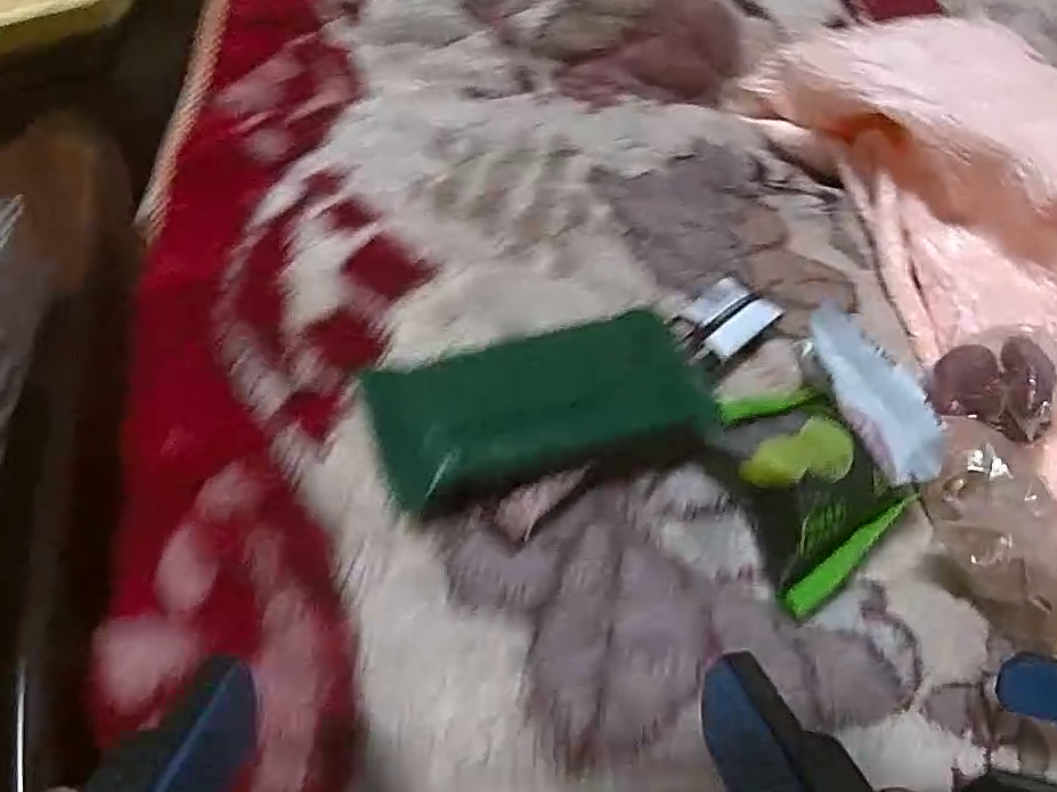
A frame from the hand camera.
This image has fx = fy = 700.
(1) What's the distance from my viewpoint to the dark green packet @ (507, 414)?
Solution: 18.6 centimetres
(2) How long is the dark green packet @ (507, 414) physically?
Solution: 9.3 centimetres
